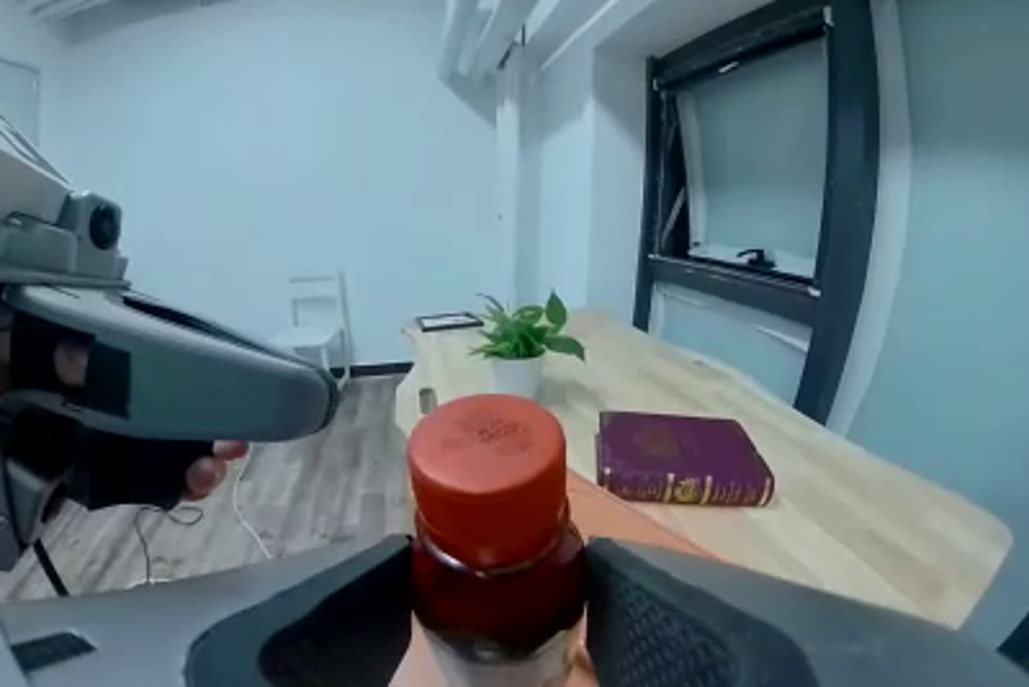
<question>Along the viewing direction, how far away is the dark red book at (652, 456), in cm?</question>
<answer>approximately 47.6 cm</answer>
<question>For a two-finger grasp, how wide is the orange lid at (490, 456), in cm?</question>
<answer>approximately 3.3 cm</answer>
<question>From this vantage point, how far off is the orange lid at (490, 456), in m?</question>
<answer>approximately 0.083 m</answer>
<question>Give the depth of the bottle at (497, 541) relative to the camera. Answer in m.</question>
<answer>approximately 0.079 m</answer>
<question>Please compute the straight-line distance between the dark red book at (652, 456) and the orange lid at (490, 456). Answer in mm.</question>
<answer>approximately 456 mm</answer>
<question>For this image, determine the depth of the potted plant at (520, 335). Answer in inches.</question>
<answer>approximately 27.0 in</answer>
